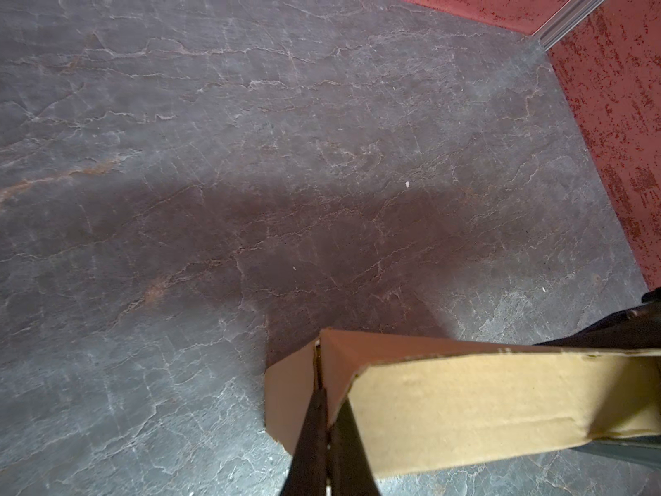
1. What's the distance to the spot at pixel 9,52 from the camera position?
Depth: 0.210 m.
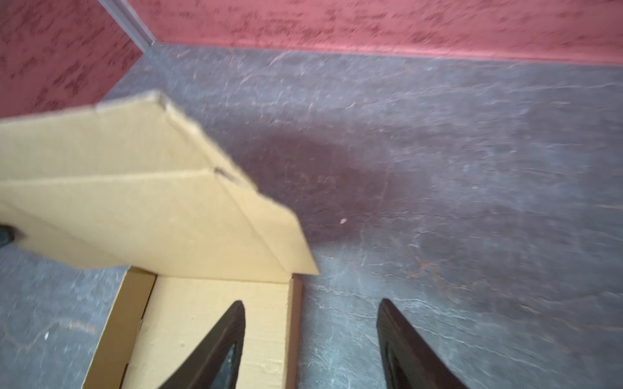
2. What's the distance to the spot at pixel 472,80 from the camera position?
Depth: 0.306 m.
